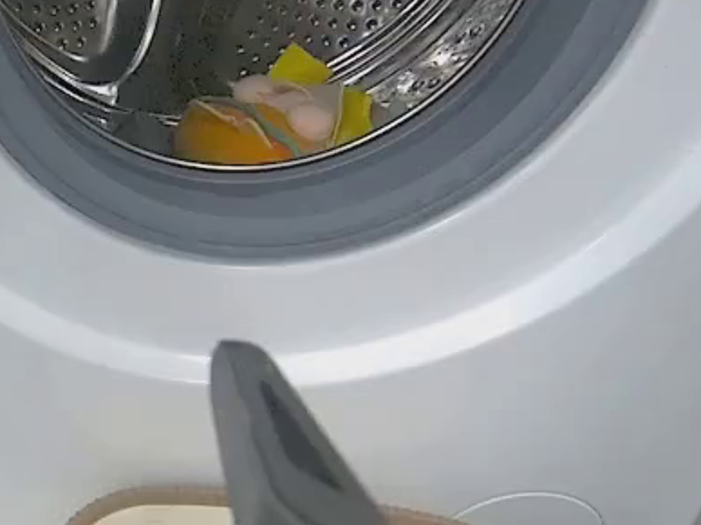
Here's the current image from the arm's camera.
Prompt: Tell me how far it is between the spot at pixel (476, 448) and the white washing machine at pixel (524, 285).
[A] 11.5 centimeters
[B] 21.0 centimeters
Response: A

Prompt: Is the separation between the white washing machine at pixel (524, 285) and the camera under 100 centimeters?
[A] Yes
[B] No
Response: A

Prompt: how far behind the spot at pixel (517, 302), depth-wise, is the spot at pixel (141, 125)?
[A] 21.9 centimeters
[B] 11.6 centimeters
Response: A

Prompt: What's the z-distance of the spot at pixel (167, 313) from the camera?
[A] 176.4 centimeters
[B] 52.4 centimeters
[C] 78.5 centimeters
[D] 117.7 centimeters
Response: B

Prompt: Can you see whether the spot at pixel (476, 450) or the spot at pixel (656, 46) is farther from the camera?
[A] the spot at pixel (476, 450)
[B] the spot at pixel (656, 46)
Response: A

